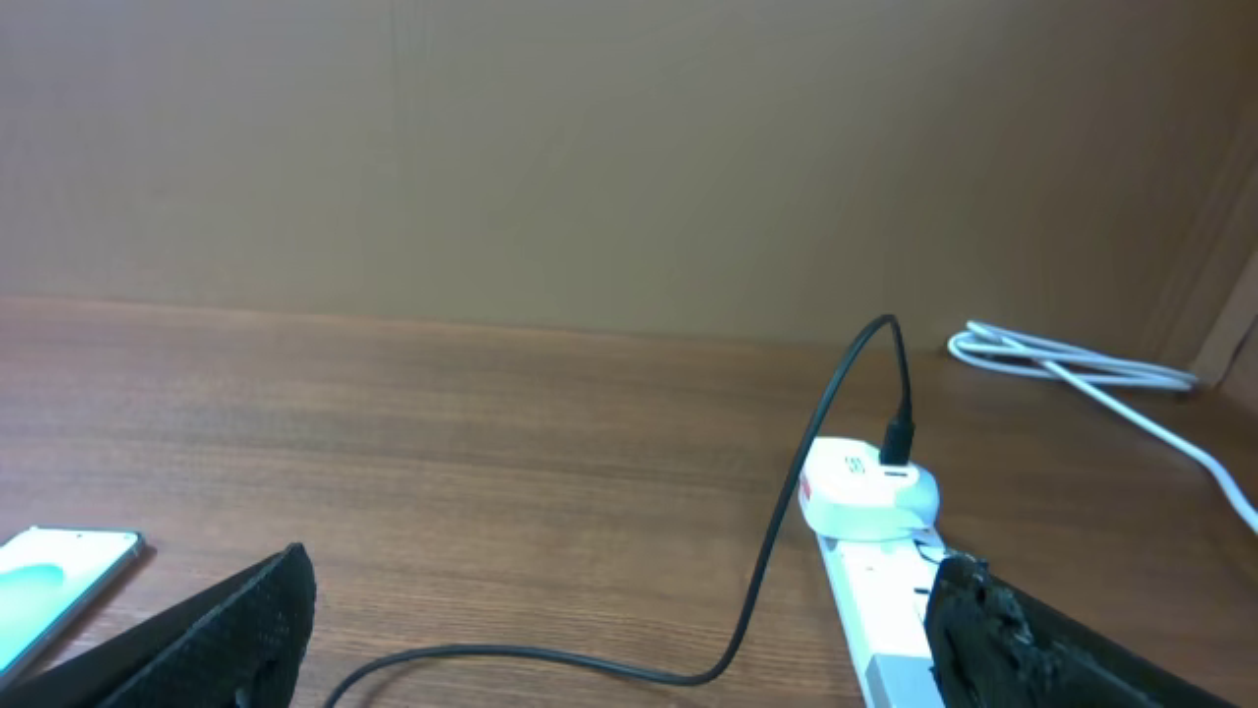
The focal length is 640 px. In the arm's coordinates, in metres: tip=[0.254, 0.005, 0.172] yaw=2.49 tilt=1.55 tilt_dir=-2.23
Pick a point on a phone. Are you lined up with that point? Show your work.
Phone: at (59, 561)
Where the gripper would land if lowered straight down: below the image
Offset right in the image ≈ -0.279 m
Offset up in the image ≈ 0.173 m
Image right, in the arm's axes = (cos(yaw), sin(yaw)) = (cos(2.49), sin(2.49)) = (-0.795, 0.606)
Image up, in the arm's axes = (-sin(yaw), cos(yaw)) = (-0.606, -0.795)
Move = offset right × image right + offset up × image up = -0.279 × (-0.795, 0.606) + 0.173 × (-0.606, -0.795) = (0.117, -0.307) m
Target = tip + move = (0.254, 0.005) + (0.117, -0.307) = (0.371, -0.302) m
Distance to move = √(0.117² + (-0.307)²) = 0.329 m
Lined up (within 0.02 m)? 0.329 ≥ 0.02, so no
